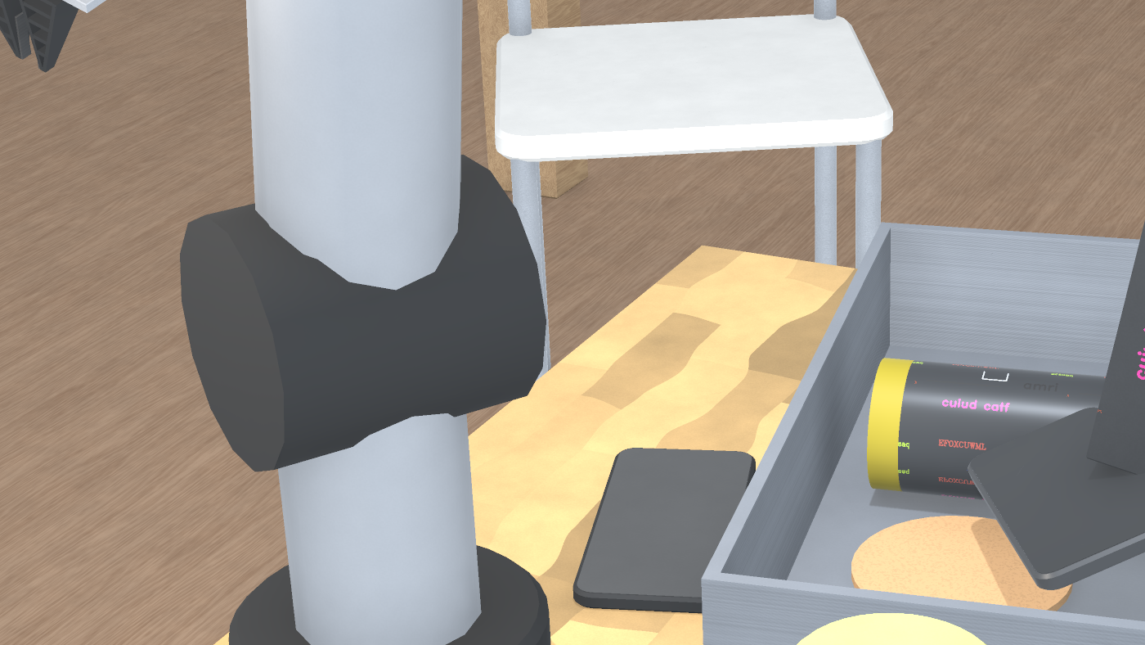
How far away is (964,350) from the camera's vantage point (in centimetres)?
127.1

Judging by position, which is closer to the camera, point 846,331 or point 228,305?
point 228,305

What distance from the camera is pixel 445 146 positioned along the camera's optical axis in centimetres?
86.4

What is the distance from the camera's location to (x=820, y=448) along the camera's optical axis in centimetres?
110.8

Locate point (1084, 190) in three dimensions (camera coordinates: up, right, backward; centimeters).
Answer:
(20.5, 79.3, -351.2)

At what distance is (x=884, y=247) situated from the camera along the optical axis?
1240 mm

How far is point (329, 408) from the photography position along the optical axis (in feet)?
2.867

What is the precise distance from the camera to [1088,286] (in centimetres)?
123.4

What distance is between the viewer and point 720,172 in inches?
144.24

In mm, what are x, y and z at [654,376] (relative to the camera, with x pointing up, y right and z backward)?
(-30, 46, -1269)

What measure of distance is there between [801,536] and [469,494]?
200 mm

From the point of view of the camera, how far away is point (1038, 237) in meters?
1.232

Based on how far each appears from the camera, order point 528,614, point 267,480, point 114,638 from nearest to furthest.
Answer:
1. point 528,614
2. point 114,638
3. point 267,480

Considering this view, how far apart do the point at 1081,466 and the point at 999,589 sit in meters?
0.069

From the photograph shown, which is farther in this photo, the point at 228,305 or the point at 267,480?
the point at 267,480

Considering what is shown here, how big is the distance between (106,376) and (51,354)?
12.5 cm

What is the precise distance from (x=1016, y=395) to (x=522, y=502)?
0.821ft
